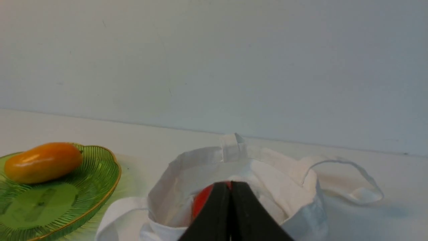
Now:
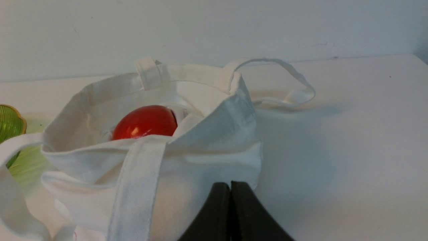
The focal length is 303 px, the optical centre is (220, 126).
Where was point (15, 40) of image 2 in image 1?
[120, 90]
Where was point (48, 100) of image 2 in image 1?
[136, 145]
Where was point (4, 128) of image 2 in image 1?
[99, 167]
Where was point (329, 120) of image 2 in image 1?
[394, 223]
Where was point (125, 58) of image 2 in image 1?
[205, 119]
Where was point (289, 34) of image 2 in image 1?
[361, 125]
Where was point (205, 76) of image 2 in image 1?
[281, 162]
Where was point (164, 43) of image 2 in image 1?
[241, 113]
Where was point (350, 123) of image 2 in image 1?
[415, 231]
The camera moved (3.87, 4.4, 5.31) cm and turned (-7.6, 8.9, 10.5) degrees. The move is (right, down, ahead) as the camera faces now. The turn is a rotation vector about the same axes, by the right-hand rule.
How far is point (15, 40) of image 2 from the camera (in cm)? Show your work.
Match in image 1: (120, 90)
Lens distortion: small
With the camera's turn undone = (120, 90) rotated by (7.6, -8.9, -10.5) degrees = (52, 70)
Disparity in x = 52 - 15 = 37 px
Pixels from centre = 52 - 220 = -168 px
Depth = (focal length · move right - pixels from centre · move ahead) / disparity = (303 · 3.87 - (-168) · 5.31) / 37 = (1172.61 - (-892.08)) / 37 = 2064.69 / 37 = 55.8 cm
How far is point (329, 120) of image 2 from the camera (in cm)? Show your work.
Match in image 1: (394, 223)
Lens distortion: small
With the camera's turn undone = (394, 223) rotated by (7.6, -8.9, -10.5) degrees = (342, 149)
Disparity in y = 149 - 120 = 29 px
Pixels from centre = 149 - 126 = 23 px
Depth = (focal length · move down - pixels from centre · move ahead) / disparity = (303 · 4.4 - 23 · 5.31) / 29 = (1333.2 - 122.13) / 29 = 1211.07 / 29 = 41.8 cm
